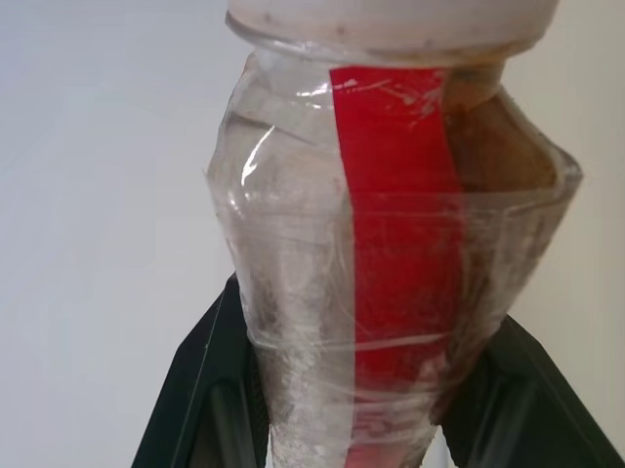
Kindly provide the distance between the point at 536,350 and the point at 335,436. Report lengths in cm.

4.0 cm

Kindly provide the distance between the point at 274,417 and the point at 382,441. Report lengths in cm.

2.0 cm

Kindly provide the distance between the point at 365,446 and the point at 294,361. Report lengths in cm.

2.3 cm

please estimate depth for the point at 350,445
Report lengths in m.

0.071 m

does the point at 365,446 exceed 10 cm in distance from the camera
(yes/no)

no

